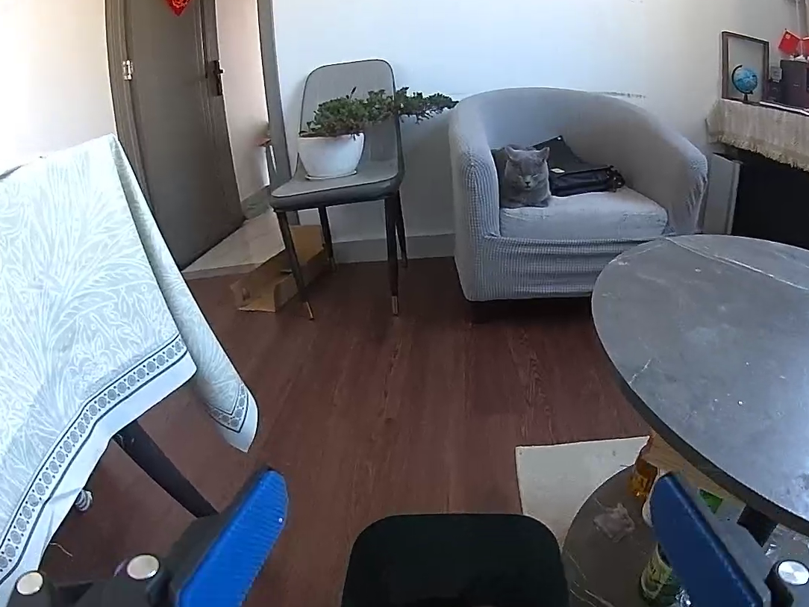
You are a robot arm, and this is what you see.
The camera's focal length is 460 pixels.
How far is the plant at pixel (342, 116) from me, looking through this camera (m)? 1.19 m.
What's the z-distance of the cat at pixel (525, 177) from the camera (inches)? 43 in.
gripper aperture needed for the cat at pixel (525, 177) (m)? 0.12 m.
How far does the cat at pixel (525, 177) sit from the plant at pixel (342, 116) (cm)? 57 cm.
